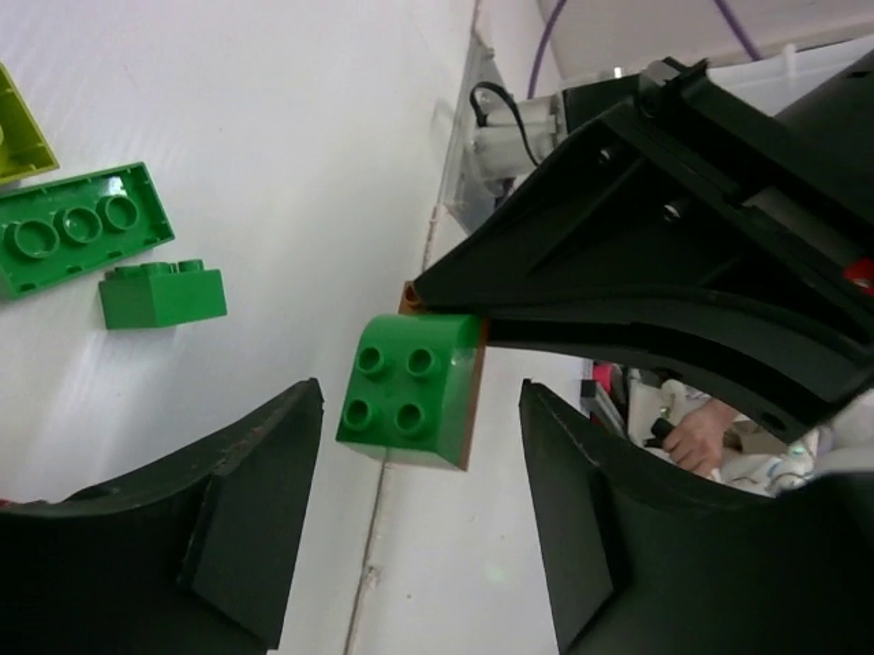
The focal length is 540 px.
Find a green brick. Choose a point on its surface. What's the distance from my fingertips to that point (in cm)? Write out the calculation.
Where the fingertips would meet: pixel (417, 394), depth ≈ 14.9 cm
Green brick: pixel (403, 389), depth ≈ 14.8 cm
Forward = object depth - fingertip depth = 14.8 - 14.9 = -0.1 cm
Right of the fingertips ≈ -0.4 cm
Down from the fingertips ≈ -0.1 cm
Distance = √(forward² + right² + down²) = √((-0.1)² + (-0.4)² + (-0.1)²) = 0.4 cm
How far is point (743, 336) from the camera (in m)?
0.132
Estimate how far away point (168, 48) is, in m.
0.231
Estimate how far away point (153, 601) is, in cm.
6.6
